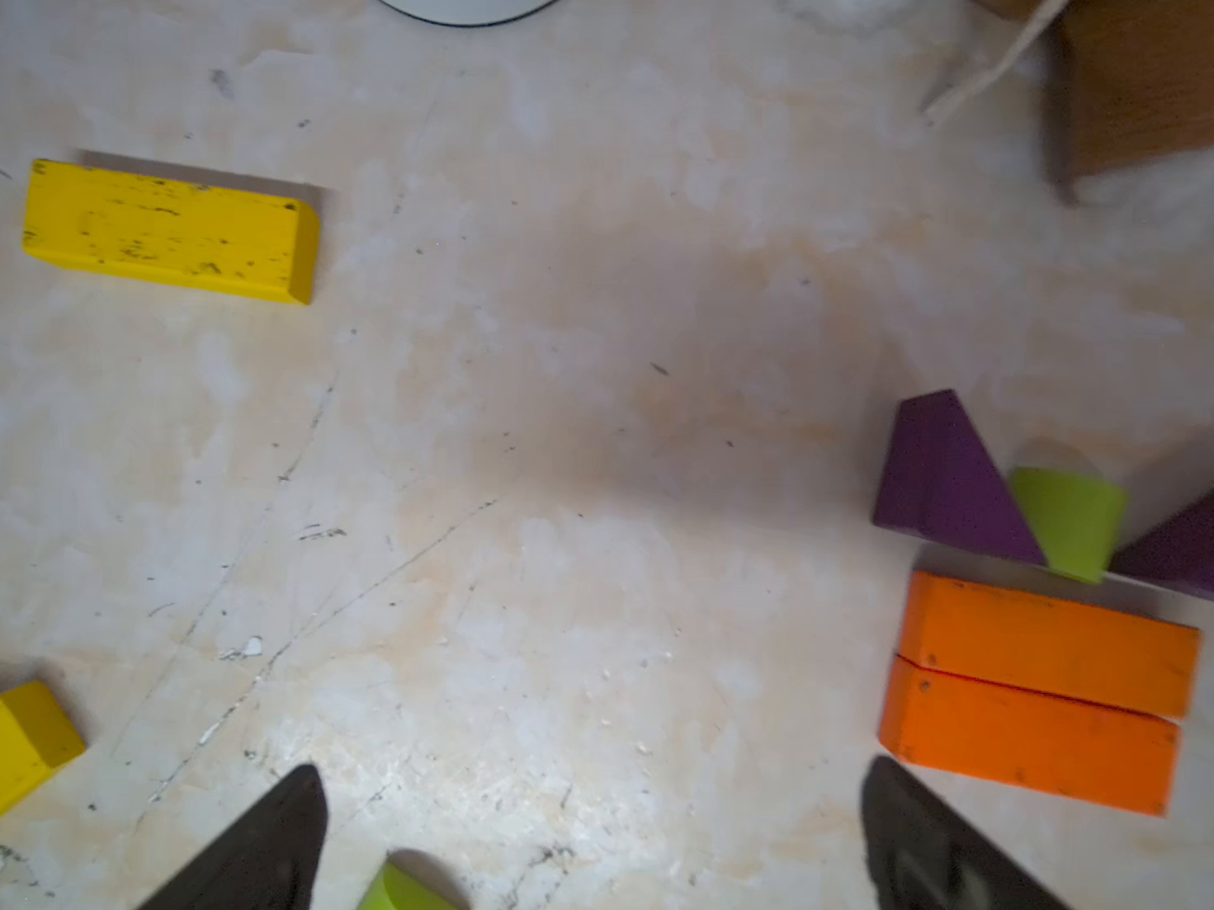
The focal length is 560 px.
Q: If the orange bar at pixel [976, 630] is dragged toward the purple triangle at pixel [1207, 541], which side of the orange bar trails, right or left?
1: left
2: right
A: 1
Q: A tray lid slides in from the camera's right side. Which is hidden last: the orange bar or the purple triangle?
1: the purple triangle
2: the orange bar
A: 2
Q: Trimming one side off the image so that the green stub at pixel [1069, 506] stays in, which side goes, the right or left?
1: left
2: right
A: 1
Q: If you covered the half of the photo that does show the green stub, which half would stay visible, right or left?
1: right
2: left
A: 2
